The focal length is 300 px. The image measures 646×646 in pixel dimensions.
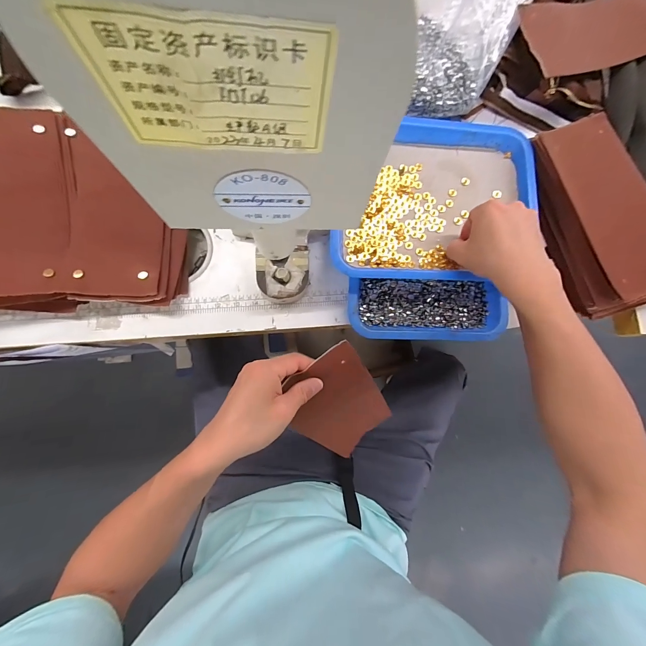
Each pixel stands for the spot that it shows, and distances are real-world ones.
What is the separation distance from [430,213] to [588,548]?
15.47 inches

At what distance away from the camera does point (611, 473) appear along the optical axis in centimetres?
27.3

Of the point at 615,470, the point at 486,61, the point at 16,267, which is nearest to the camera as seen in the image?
the point at 615,470

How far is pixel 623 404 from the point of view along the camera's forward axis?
28.0cm

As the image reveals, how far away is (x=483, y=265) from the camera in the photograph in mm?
340

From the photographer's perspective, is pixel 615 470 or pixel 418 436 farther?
pixel 418 436

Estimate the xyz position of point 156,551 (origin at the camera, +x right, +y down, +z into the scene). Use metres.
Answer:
(-0.172, 0.236, 0.307)

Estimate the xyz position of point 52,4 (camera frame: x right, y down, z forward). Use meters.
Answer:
(-0.069, -0.081, 0.076)

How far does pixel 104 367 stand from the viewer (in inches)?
53.89

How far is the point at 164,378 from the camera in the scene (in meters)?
1.551

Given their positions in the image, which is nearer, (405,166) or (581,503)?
(581,503)

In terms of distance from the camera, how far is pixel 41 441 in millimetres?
1320

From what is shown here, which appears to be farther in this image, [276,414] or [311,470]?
[311,470]

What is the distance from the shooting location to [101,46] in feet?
0.286

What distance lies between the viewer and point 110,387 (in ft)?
4.615

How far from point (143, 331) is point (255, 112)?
14.60 inches

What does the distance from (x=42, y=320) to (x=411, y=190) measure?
51.7 cm

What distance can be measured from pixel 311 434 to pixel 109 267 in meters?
0.357

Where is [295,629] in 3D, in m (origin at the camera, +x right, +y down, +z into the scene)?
(-0.021, 0.237, 0.231)

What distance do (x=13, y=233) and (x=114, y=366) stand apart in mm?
1214

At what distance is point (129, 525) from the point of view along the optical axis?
11.57 inches

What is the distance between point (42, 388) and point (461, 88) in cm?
166.0

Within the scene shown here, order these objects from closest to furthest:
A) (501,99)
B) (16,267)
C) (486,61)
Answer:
(16,267) < (486,61) < (501,99)
